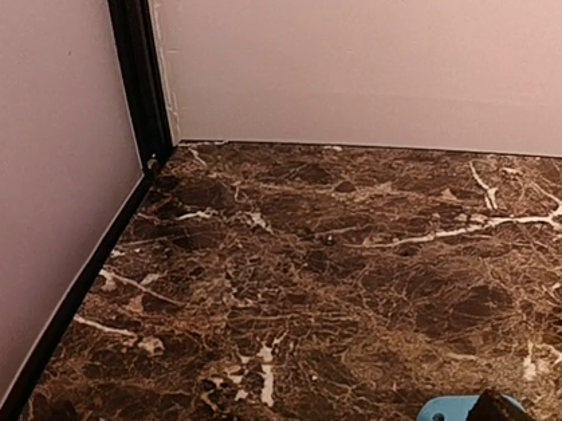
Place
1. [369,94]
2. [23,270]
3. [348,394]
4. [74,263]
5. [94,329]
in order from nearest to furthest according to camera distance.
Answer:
[348,394] < [94,329] < [23,270] < [74,263] < [369,94]

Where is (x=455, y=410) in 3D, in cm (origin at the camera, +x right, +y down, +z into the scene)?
(8.4, 9.7, 19.7)

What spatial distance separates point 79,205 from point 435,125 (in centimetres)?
34.0

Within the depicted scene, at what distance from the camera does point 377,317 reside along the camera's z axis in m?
0.27

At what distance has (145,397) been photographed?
22.8 centimetres

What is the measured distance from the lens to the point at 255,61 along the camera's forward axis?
425 mm

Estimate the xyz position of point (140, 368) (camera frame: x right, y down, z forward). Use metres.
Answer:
(-0.079, 0.091, 0.244)

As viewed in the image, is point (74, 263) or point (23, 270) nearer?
point (23, 270)

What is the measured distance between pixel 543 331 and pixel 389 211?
0.488ft

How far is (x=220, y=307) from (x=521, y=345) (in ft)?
0.60

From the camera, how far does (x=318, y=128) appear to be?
45.8cm

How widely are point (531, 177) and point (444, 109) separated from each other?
0.355ft

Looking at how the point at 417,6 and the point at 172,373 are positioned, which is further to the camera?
the point at 417,6

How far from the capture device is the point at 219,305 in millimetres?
281

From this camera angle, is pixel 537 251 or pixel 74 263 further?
pixel 74 263

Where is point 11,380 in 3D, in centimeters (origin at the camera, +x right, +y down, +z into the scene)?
(-18.2, 11.9, 26.3)

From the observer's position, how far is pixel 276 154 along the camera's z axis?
420 millimetres

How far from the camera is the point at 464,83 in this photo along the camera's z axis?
40.2cm

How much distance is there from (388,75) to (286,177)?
139 millimetres

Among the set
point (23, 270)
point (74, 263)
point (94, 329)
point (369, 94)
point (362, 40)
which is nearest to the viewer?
point (94, 329)

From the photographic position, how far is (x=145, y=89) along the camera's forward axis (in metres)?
0.43

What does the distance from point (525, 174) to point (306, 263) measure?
22.6 cm

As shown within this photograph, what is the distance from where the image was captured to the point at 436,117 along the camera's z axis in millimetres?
429
